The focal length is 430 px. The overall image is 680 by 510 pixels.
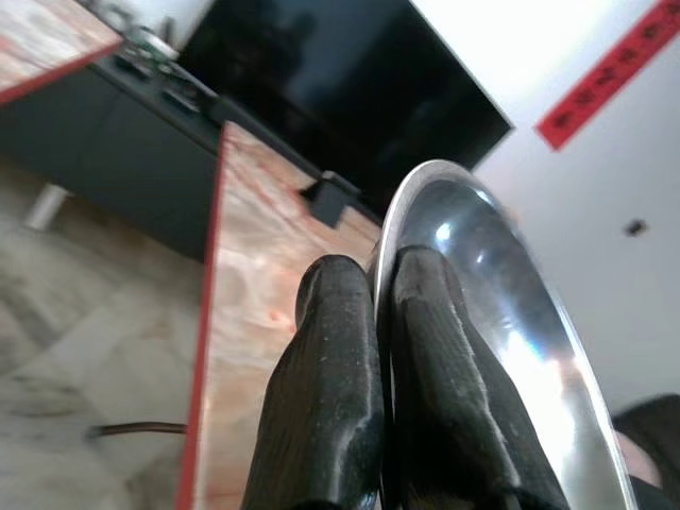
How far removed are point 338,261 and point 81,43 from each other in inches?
28.74

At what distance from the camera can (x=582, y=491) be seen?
7.37 inches

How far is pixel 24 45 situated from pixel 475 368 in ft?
2.062

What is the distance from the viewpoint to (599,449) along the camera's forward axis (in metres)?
0.196

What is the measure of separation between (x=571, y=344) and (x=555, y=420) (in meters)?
0.037

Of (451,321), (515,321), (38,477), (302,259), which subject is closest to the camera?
(451,321)

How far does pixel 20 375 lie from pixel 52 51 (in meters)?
0.669

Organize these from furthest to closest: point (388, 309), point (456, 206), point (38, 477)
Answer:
point (38, 477)
point (456, 206)
point (388, 309)

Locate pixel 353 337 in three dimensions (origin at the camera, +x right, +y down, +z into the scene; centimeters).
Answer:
(0.2, 1.3, 6.6)

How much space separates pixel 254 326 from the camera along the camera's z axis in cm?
36.7

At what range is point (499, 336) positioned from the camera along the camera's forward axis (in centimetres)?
20.7

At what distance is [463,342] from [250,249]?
433 mm

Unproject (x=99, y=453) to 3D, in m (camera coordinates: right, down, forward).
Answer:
(-0.496, 0.404, 0.876)

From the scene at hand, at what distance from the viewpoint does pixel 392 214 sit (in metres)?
0.106

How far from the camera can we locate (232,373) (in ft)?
0.993

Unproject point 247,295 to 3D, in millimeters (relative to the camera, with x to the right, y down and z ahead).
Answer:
(-88, 38, 397)

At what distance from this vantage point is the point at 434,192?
160mm

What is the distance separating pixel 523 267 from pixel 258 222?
41.3 centimetres

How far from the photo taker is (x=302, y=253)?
0.590 m

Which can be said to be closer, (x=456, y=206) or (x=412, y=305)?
(x=412, y=305)

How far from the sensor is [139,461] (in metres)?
0.916

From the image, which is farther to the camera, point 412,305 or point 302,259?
point 302,259

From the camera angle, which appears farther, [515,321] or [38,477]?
[38,477]
